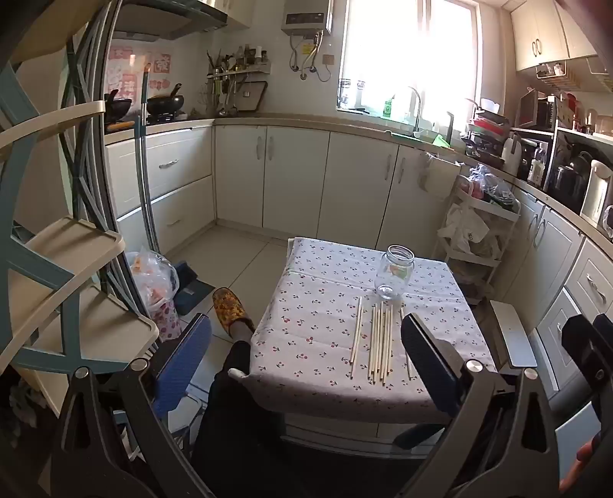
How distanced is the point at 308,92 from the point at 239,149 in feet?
2.44

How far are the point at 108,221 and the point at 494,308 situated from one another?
4.429 ft

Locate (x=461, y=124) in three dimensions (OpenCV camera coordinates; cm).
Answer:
(122.8, -97.6, 135.7)

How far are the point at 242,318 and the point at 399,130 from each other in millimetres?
1593

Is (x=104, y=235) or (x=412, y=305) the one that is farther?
(x=412, y=305)

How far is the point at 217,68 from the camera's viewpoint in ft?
4.58

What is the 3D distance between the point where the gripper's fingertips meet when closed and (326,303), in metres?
0.41

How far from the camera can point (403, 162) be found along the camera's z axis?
3.663 ft

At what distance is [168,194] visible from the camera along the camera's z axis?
3.623 ft

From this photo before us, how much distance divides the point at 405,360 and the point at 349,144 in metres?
1.09

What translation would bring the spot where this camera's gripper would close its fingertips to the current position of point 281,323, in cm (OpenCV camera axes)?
(-4.8, 11.4, 32.4)

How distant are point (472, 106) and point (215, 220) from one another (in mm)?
2198

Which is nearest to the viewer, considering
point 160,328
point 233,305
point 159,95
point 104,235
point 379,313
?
point 104,235

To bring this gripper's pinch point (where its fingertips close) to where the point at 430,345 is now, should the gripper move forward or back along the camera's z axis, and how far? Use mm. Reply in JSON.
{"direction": "back", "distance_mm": 48}

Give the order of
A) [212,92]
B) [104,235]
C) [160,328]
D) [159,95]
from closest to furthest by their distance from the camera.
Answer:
1. [104,235]
2. [160,328]
3. [159,95]
4. [212,92]

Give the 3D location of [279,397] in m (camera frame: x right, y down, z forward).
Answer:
(-0.043, 0.253, 0.344)

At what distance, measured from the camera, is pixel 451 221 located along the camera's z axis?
1016 millimetres

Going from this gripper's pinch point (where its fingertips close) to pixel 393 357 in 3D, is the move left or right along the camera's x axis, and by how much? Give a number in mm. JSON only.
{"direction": "right", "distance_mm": 172}

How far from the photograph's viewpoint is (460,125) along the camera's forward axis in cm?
136.5

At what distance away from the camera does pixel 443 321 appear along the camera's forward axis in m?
0.49

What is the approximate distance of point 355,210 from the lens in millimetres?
1334

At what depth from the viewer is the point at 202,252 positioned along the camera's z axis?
1378mm

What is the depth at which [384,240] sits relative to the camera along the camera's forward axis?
1.37m

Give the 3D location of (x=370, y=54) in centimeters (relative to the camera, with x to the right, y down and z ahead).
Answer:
(50.7, -150.1, 131.2)

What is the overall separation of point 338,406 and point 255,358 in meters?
0.16

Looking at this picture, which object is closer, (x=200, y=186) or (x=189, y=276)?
(x=189, y=276)

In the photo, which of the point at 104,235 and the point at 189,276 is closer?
the point at 104,235
